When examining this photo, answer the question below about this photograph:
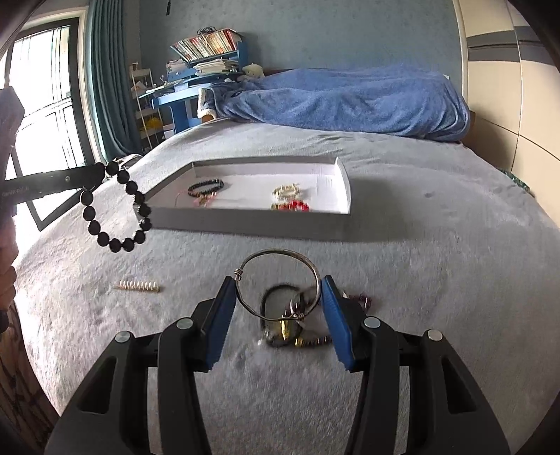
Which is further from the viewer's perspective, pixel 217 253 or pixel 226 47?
pixel 226 47

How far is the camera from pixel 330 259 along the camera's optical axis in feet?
0.704

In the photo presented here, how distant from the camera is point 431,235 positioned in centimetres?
23.0

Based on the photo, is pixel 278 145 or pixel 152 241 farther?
pixel 278 145

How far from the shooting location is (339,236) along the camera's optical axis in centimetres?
23.0

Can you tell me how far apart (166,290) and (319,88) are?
118.4 centimetres

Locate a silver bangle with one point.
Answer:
(279, 253)

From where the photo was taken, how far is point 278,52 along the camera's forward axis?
138.2 centimetres

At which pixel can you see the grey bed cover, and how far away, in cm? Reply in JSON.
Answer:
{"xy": [420, 280], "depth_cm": 17.7}

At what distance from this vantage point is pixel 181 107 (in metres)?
1.717

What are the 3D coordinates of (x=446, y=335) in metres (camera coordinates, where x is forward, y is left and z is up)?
(0.123, -0.137, -0.088)

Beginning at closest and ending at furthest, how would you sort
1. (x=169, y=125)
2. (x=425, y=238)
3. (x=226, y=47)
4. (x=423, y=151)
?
(x=425, y=238), (x=423, y=151), (x=226, y=47), (x=169, y=125)

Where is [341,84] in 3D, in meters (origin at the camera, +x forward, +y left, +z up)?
(0.941, -0.327, 0.757)

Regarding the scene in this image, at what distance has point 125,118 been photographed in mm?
1511

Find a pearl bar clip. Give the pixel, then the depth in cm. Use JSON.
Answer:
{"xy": [138, 286], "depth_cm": 18.9}

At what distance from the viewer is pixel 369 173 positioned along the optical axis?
40.4 cm

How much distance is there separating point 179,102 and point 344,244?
2.148 metres

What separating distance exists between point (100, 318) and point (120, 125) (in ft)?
7.001

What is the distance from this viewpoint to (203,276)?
0.662 feet

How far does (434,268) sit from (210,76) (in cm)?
159.4

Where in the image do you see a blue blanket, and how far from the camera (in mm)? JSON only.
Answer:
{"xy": [343, 100], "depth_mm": 855}
